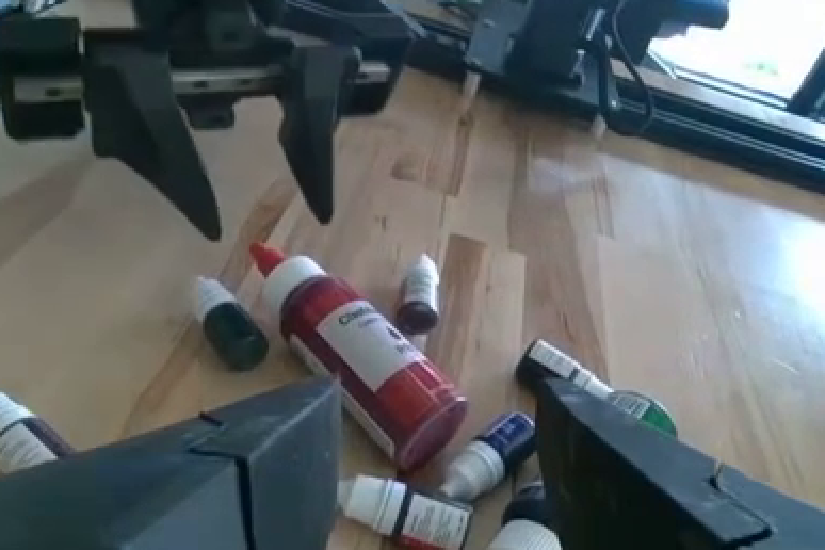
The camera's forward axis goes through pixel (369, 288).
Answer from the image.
Operator: what's the x/y/z offset of the red-capped bottle from the fingertips in cm? camera axes: x right, y down, z forward
Robot: (-0.1, 2.2, 13.1)
